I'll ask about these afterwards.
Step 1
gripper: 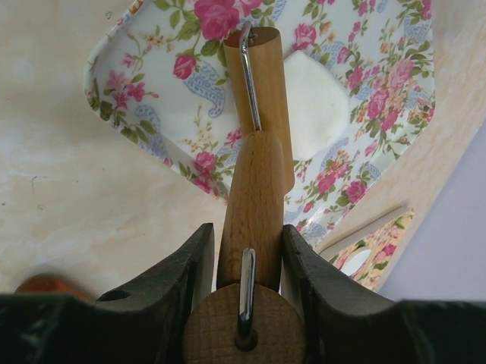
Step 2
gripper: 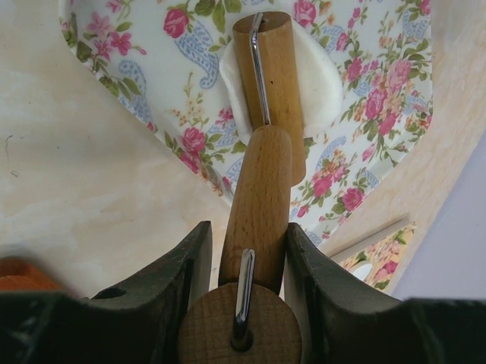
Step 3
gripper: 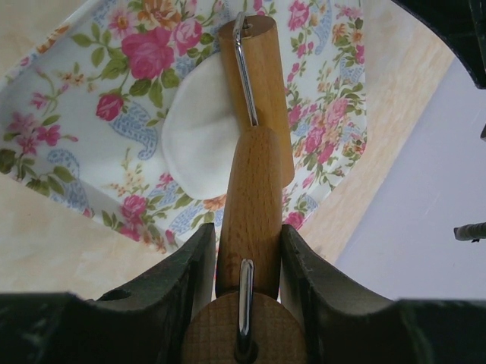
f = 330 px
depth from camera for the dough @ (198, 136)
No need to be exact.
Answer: 0.20 metres.
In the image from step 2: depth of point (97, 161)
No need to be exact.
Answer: 0.18 metres.
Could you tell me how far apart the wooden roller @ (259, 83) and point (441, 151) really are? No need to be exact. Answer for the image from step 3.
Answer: 0.45 metres.
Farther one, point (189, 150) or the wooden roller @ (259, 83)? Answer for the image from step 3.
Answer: Point (189, 150).
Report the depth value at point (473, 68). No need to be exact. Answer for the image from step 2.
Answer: 0.38 metres.
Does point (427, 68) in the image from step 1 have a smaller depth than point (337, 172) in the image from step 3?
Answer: Yes.
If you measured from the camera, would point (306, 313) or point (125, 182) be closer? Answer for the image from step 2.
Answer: Point (306, 313).
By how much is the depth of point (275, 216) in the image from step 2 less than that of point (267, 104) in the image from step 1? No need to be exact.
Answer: 0.05 metres.
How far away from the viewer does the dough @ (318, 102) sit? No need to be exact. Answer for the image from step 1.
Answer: 0.24 metres.
